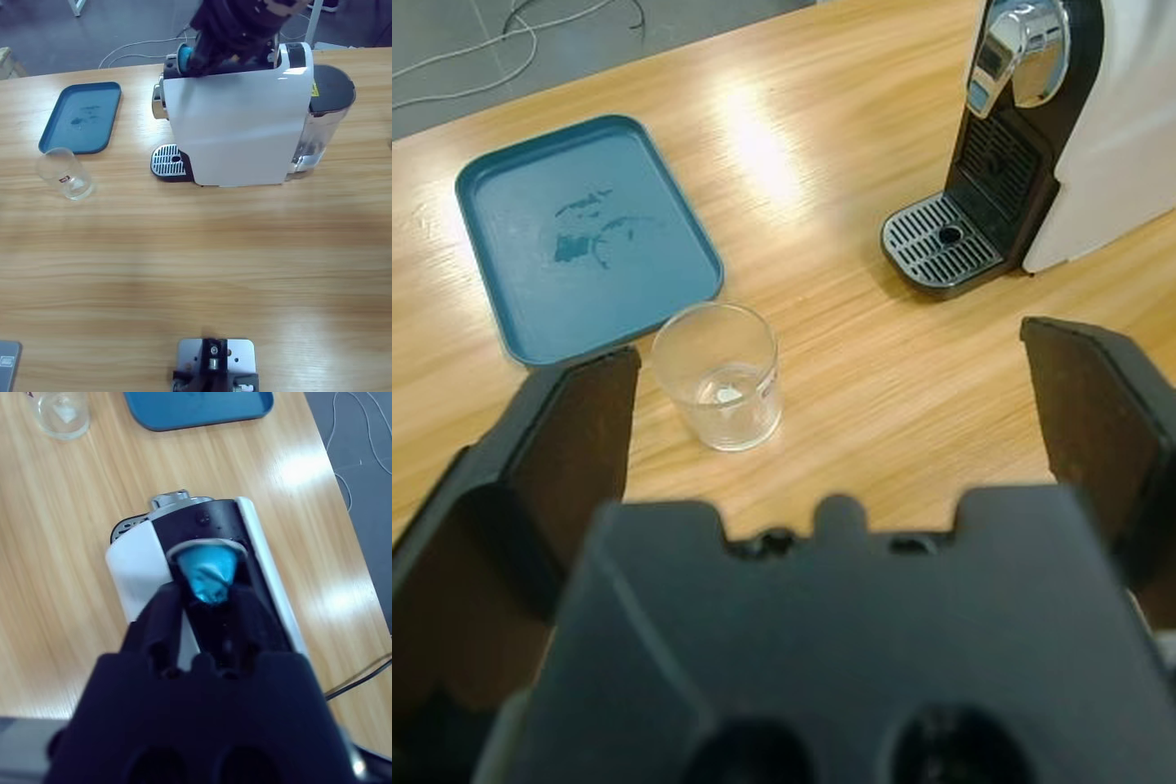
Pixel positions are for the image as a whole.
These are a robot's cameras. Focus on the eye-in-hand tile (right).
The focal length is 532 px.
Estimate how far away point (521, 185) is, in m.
0.470
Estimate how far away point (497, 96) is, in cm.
163.3
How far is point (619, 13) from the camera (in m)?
1.816
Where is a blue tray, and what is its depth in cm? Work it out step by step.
Location: (583, 237)
Edge pixels: (480, 273), (687, 203)
Span in pixels = sqrt((687 - 480)^2 + (273 - 203)^2) = 219 px
True span ≈ 17.4 cm
Distance = focal length * true span / span in pixels = 532 * 17.4 / 219 = 42.3 cm
